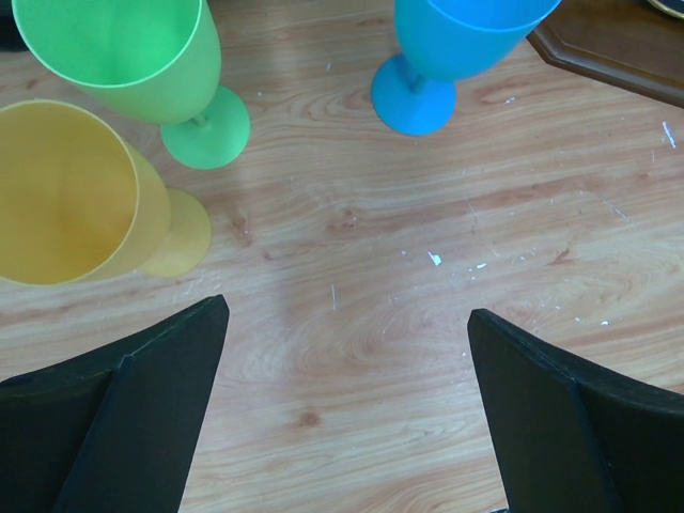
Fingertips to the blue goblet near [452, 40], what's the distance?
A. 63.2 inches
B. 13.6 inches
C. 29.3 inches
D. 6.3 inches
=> D
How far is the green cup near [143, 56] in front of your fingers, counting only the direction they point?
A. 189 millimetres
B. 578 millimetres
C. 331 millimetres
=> A
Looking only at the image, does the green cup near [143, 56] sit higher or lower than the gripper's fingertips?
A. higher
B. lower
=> A
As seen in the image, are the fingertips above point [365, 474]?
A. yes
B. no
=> A
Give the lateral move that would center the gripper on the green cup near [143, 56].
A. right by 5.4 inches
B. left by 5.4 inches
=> B
